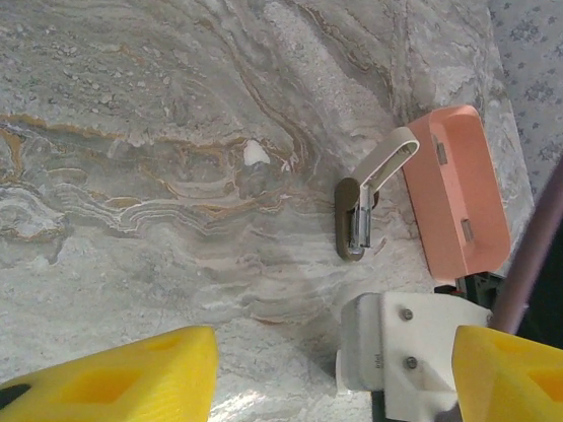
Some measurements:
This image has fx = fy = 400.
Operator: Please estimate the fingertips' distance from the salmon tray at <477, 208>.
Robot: 43.0 centimeters
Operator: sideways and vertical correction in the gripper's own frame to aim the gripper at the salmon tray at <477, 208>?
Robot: right 17.4 centimeters, down 14.8 centimeters
